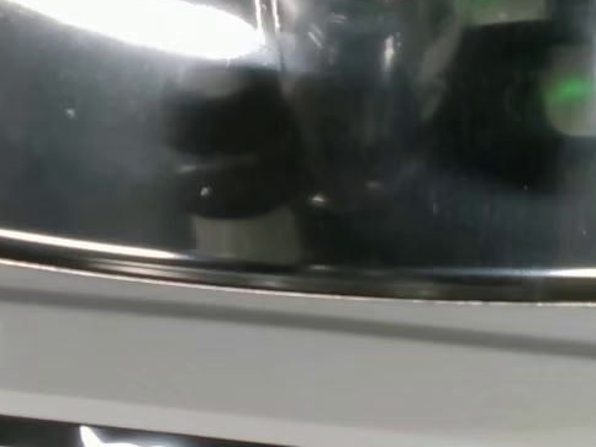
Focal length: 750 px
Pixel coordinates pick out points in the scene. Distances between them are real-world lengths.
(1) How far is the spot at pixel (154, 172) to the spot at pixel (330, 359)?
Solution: 48 mm
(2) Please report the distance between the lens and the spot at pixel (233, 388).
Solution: 141 mm
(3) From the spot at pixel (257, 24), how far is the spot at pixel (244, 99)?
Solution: 18 mm
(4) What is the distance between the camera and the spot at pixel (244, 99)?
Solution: 147 mm
